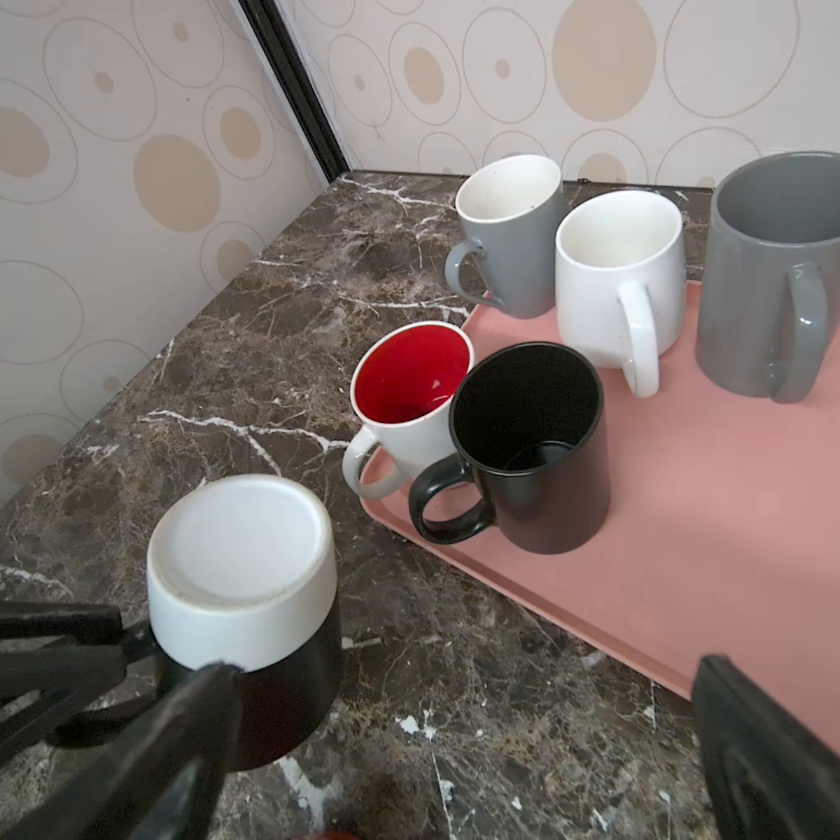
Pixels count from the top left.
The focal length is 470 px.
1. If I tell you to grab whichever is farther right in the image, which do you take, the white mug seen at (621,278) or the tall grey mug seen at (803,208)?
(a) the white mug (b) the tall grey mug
(b) the tall grey mug
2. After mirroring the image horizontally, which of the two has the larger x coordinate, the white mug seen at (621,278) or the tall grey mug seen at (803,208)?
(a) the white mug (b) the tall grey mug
(a) the white mug
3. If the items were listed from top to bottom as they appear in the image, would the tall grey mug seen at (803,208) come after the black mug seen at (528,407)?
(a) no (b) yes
(a) no
